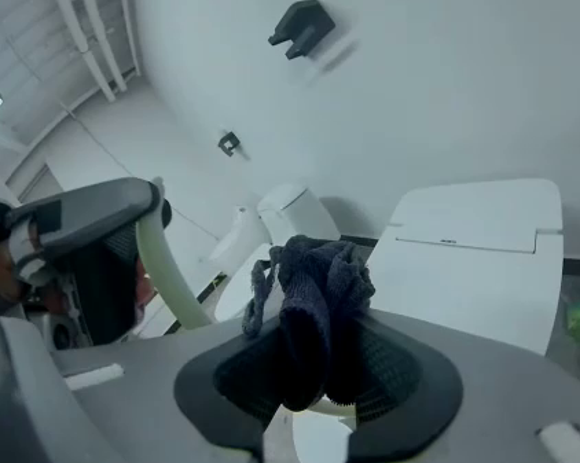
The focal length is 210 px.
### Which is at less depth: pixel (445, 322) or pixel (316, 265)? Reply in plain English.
Between pixel (445, 322) and pixel (316, 265), the one closer to the camera is pixel (316, 265).

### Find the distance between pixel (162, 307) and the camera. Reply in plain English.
By my estimate, pixel (162, 307) is 236.1 cm from the camera.

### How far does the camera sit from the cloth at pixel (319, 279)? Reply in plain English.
In this image, the depth of the cloth at pixel (319, 279) is roughly 9.6 cm.

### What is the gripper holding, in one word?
Cloth

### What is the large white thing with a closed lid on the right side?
It looks like a toilet with its lid down.

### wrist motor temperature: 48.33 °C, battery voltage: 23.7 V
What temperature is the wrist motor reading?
48.33 °C

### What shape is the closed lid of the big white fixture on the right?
Roughly rectangular with rounded corners

